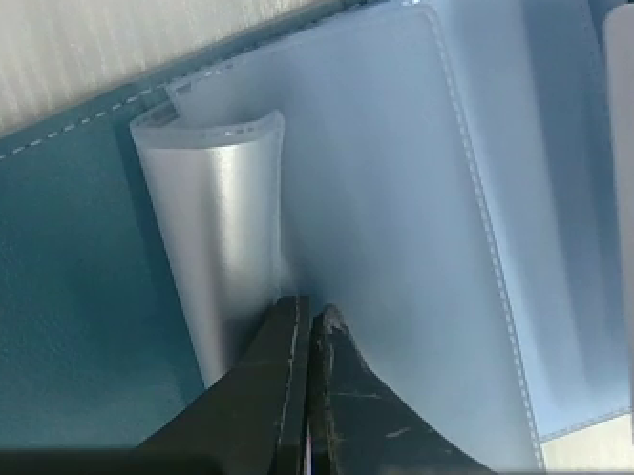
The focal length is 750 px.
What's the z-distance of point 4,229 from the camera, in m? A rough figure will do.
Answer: 0.13 m
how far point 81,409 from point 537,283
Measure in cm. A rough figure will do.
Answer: 9 cm
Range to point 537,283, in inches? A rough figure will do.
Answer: 6 in
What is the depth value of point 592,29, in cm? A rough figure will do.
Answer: 15 cm
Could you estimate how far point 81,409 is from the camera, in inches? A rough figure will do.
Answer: 5 in
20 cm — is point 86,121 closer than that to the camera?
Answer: yep
